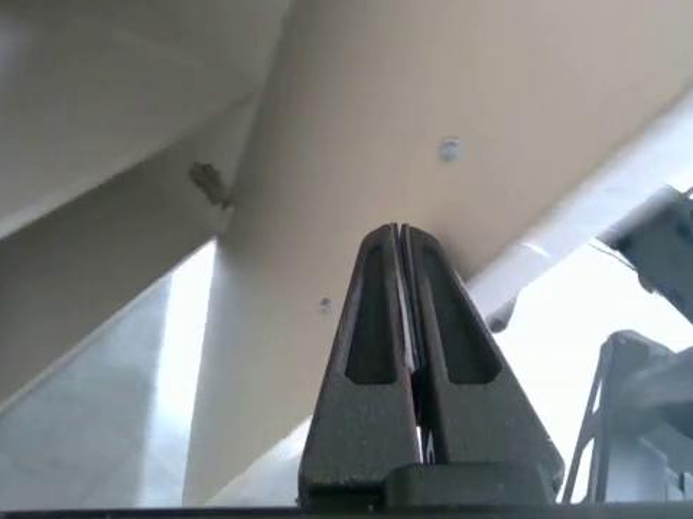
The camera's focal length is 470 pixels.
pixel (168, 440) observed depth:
700 mm.
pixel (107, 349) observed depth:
729 mm.
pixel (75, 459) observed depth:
638 mm.
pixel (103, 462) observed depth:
649 mm.
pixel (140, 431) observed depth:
689 mm.
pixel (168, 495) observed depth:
663 mm.
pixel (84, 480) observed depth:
630 mm.
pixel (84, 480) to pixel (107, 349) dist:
186 mm.
